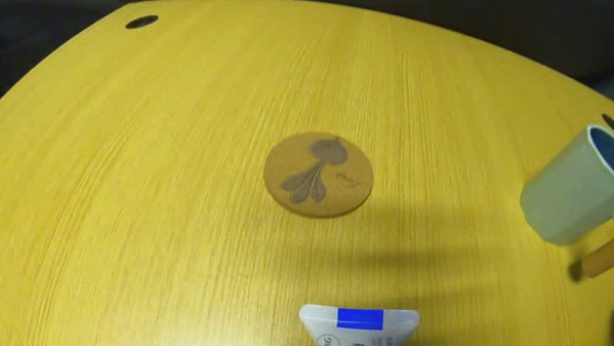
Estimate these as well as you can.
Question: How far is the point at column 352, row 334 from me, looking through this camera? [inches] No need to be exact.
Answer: About 4 inches from the camera.

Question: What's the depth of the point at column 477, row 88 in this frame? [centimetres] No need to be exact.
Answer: That's 38 centimetres.

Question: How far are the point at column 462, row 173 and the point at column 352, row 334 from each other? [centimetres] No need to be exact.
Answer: Around 21 centimetres.

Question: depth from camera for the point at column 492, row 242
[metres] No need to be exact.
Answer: Estimated at 0.22 metres.

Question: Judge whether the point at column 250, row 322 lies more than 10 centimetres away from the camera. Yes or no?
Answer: yes

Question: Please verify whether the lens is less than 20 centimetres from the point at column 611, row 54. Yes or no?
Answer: no

